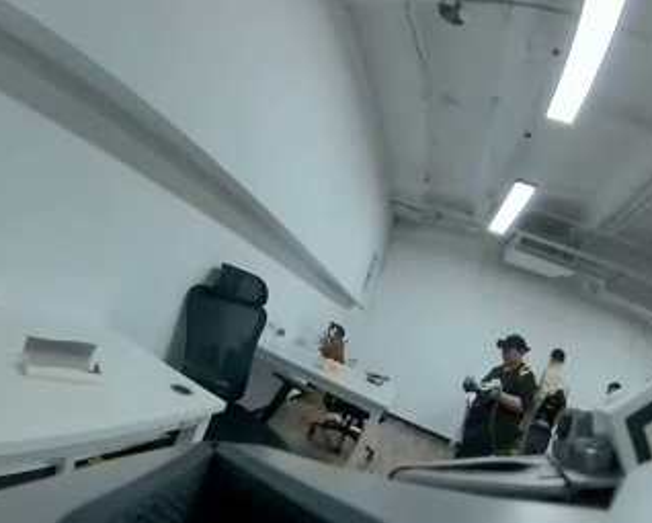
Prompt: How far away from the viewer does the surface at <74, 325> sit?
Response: The surface at <74, 325> sits 72 centimeters from the camera.

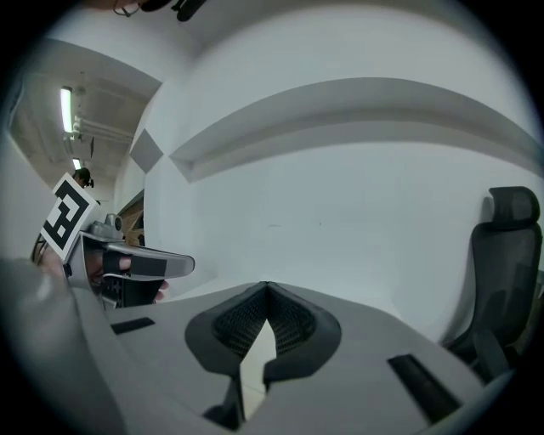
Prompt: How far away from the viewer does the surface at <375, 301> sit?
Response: The surface at <375, 301> sits 32 centimeters from the camera.

